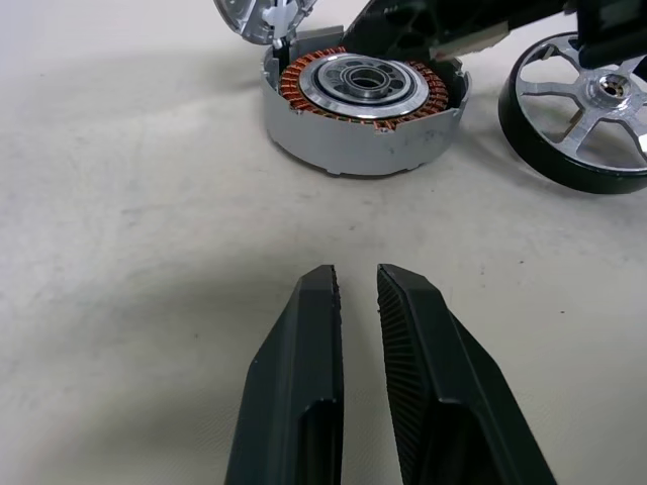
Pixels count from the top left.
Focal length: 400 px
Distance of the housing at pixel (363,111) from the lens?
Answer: roughly 160 mm
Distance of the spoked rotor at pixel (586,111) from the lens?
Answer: roughly 170 mm
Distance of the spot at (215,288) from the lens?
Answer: roughly 126 mm
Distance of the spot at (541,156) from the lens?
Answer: roughly 167 mm
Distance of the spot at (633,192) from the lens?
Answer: roughly 166 mm
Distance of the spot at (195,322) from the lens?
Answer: roughly 118 mm
